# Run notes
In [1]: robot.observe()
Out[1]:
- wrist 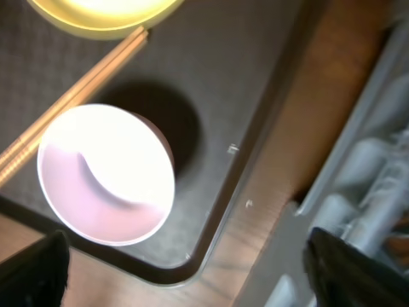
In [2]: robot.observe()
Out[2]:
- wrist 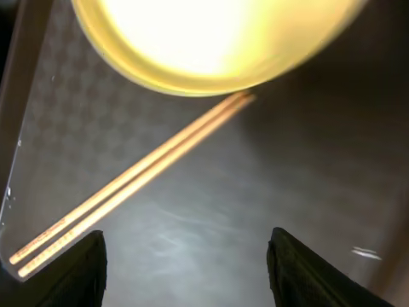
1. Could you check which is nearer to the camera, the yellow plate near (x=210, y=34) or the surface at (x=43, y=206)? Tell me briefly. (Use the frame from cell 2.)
the yellow plate near (x=210, y=34)
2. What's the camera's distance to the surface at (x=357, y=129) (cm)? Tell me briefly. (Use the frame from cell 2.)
That's 17.1 cm.
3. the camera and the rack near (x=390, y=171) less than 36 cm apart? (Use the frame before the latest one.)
yes
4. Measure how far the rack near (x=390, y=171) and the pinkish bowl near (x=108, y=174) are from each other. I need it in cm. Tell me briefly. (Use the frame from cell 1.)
About 22.4 cm.
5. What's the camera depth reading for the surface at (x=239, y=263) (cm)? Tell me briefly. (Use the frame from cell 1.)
Estimated at 27.6 cm.
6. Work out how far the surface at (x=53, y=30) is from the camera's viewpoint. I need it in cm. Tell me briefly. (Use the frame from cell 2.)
20.2 cm or so.
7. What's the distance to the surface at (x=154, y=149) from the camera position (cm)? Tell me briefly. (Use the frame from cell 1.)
Depth: 25.0 cm.
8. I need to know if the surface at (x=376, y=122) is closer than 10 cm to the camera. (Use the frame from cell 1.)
no
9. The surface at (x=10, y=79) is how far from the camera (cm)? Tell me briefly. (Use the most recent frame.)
I'd say 20.2 cm.
